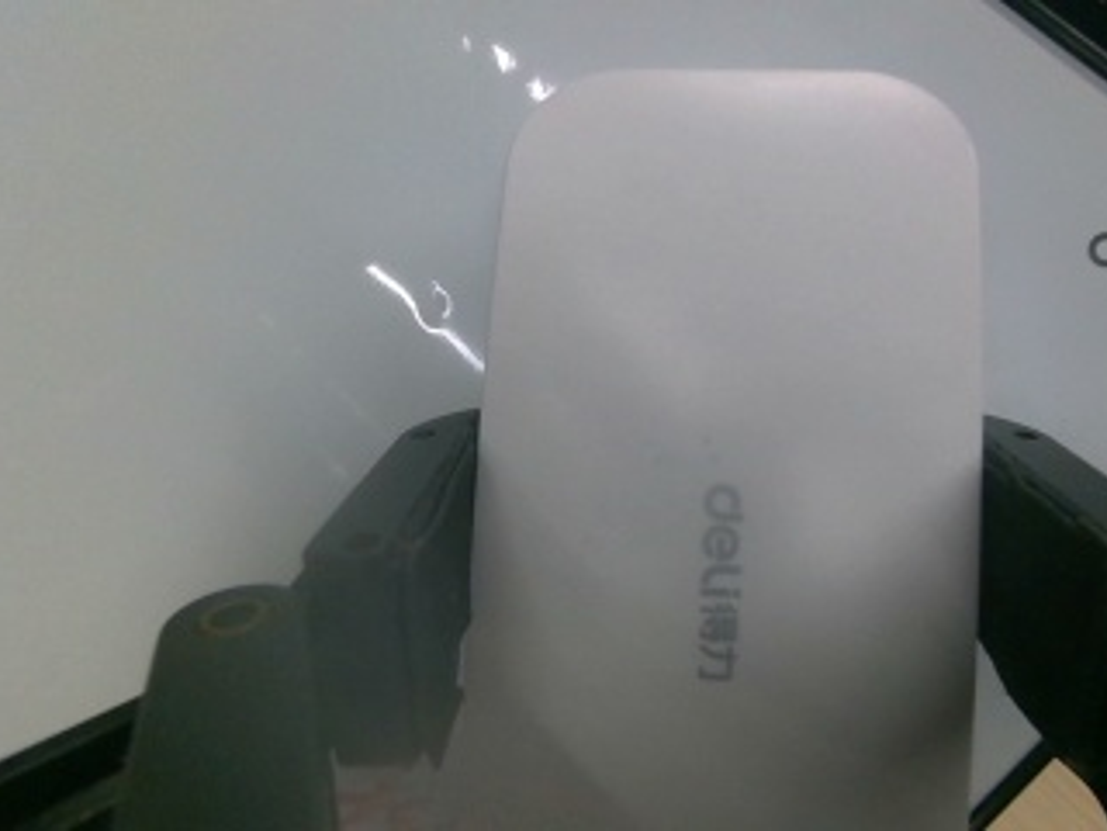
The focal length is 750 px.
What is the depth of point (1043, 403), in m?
0.120
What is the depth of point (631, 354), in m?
0.086
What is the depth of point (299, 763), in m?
0.050
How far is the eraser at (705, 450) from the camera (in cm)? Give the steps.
Physical size ≈ 5.7 cm
Edge pixels: (479, 446), (977, 457)
Apparent size = √((977 − 479)² + (457 − 446)²) = 498 px
Distance from the camera = focal length × physical size / apparent size = 750 × 5.7 / 498 = 8.6 cm
